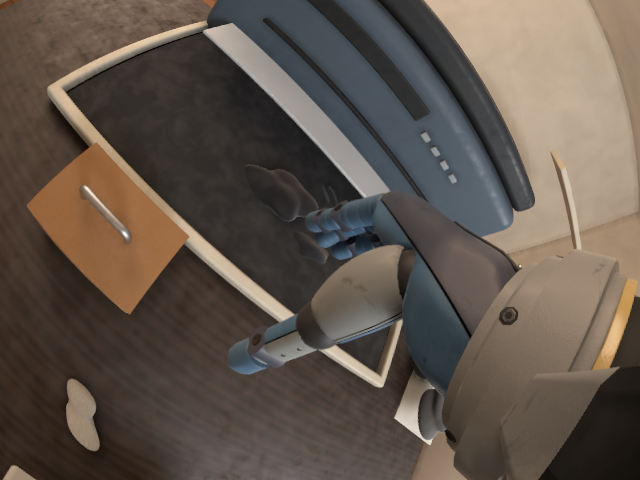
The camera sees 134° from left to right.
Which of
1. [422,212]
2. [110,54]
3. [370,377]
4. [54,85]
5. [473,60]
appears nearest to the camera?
[422,212]

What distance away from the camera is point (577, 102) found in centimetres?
132.1

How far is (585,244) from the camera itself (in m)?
1.926

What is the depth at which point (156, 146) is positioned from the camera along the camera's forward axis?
1.564ft

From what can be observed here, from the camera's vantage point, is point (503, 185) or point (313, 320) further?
point (503, 185)

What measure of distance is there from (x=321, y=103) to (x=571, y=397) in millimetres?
817

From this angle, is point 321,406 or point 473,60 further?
point 473,60

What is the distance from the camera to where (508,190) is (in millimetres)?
695

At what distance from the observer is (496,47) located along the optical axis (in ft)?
4.625

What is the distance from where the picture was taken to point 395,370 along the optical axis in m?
0.802

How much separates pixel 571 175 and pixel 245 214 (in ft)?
9.371

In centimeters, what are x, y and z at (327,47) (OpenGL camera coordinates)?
(1.9, 49.8, -58.7)

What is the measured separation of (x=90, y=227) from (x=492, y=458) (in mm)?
462

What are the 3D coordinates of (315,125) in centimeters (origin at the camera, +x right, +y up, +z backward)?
(-1.1, 29.1, -65.4)

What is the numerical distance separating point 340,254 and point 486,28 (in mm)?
2317

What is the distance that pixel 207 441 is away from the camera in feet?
1.311

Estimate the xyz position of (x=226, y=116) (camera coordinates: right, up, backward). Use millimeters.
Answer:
(-235, 311, -613)

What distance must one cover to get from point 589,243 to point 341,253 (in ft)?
10.825

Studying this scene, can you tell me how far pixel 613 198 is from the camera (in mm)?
1598

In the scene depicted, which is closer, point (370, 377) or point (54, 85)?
point (54, 85)

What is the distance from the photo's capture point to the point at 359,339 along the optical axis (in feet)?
2.316

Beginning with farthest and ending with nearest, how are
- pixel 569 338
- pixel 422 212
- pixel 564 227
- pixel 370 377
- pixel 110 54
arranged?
pixel 564 227 → pixel 370 377 → pixel 110 54 → pixel 422 212 → pixel 569 338
